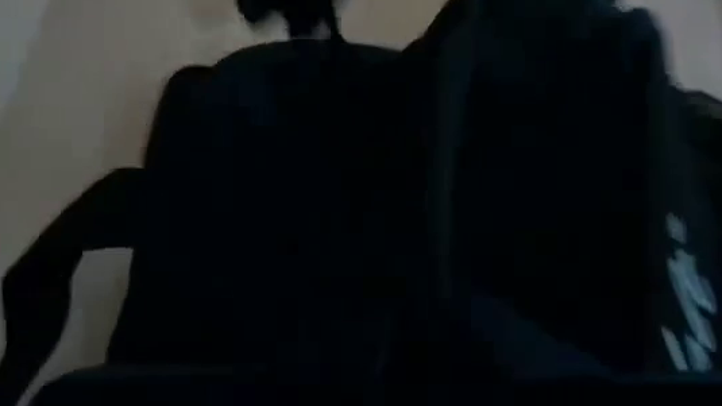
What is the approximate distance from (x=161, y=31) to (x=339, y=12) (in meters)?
0.110

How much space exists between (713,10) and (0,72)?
24.36 inches

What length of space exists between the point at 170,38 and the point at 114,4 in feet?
0.107

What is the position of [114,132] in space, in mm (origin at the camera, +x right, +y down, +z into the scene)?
(-122, -35, 216)

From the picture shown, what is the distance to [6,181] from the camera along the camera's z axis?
19.5 cm

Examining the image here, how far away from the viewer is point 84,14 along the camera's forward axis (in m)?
0.224

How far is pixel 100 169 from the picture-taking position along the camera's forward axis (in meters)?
0.210

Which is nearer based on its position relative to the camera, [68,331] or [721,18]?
[68,331]

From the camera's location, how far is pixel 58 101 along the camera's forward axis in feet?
0.690

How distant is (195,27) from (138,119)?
0.063m

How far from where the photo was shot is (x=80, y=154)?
0.208 metres

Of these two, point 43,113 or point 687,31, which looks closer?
point 43,113

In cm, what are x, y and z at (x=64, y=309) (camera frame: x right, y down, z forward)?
(-13.1, 4.7, 19.3)

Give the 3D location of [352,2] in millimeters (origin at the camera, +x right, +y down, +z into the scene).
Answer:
(-5, -134, 289)

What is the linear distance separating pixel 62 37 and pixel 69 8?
0.017 m

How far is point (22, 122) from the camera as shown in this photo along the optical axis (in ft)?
0.665

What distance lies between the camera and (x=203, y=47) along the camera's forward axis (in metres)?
0.242

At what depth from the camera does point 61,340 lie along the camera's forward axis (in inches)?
7.48

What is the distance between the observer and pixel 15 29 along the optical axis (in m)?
0.211
